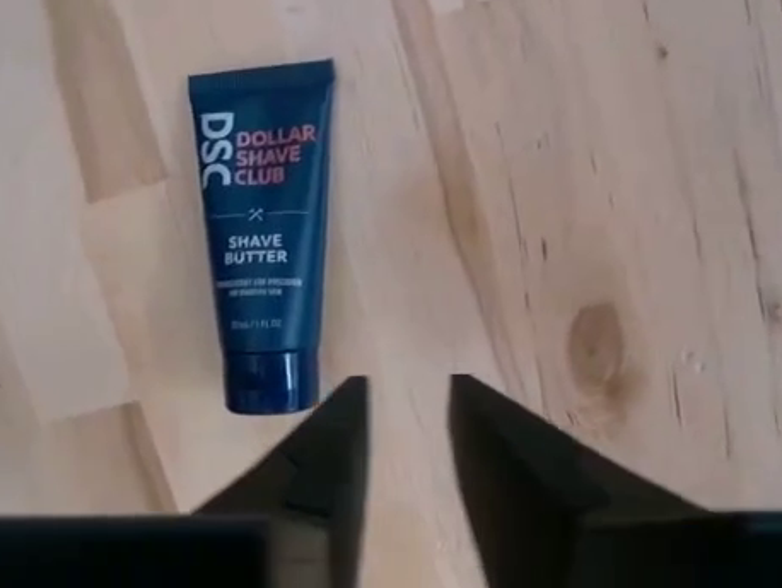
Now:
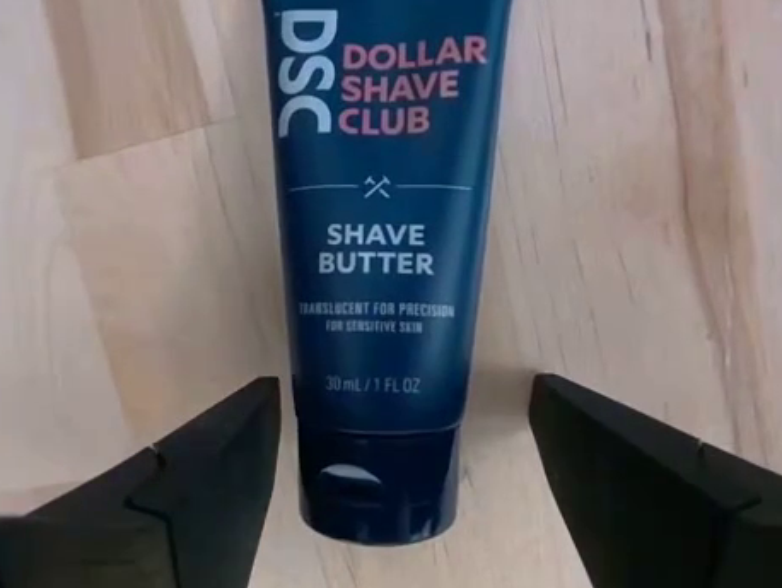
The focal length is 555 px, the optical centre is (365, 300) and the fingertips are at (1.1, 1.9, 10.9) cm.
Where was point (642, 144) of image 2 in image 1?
[420, 179]
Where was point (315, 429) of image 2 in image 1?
[233, 351]
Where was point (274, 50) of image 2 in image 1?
[198, 137]
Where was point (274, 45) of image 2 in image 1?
[198, 134]
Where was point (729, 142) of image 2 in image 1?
[468, 175]
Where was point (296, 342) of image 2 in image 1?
[219, 305]
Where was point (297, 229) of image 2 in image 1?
[213, 240]
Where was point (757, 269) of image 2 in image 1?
[493, 249]
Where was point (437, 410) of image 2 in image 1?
[294, 336]
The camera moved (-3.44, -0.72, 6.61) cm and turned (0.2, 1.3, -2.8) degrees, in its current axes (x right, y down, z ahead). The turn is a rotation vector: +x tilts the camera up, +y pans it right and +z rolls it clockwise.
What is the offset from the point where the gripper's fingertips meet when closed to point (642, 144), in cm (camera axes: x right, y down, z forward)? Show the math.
In image 1: (420, 179)
Lens distortion: small
Corrected for the turn = (420, 179) rotated by (-0.2, -1.3, 2.8) degrees = (413, 184)
Disparity in x = 413 - 642 = -229 px
Pixels from centre = 413 - 365 = 48 px
Depth = (focal length * move right - pixels from centre * move ahead) / disparity = (555 * (-3.44) - 48 * 6.61) / (-229) = (-1909.2 - 317.28) / (-229) = -2226.48 / (-229) = 9.7 cm
Right of the camera = (x - centre x) * depth / focal length = (642 - 365) * 9.7 / 555 = 4.8 cm
Down from the camera = (y - centre y) * depth / focal length = (144 - 300) * 9.7 / 555 = -2.7 cm
From the fingertips = (right, down, depth) - fingertips = (4.8, -2.7, 9.7) - (1.1, 1.9, 10.9) = (3.7, -4.6, -1.2) cm
Would closing now pinch that exact spot? no
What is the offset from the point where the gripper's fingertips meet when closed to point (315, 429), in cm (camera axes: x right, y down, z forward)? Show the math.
In image 1: (233, 351)
Lens distortion: small
Corrected for the turn = (233, 351) rotated by (-0.2, -1.3, 2.8) degrees = (217, 346)
Disparity in x = 217 - 315 = -98 px
Pixels from centre = 217 - 365 = -148 px
Depth = (focal length * move right - pixels from centre * move ahead) / disparity = (555 * (-3.44) - (-148) * 6.61) / (-98) = (-1909.2 - (-978.28)) / (-98) = -930.92 / (-98) = 9.5 cm
Right of the camera = (x - centre x) * depth / focal length = (315 - 365) * 9.5 / 555 = -0.9 cm
Down from the camera = (y - centre y) * depth / focal length = (429 - 300) * 9.5 / 555 = 2.2 cm
From the fingertips = (right, down, depth) - fingertips = (-0.9, 2.2, 9.5) - (1.1, 1.9, 10.9) = (-2.0, 0.3, -1.4) cm
Would closing now pinch that exact spot? yes
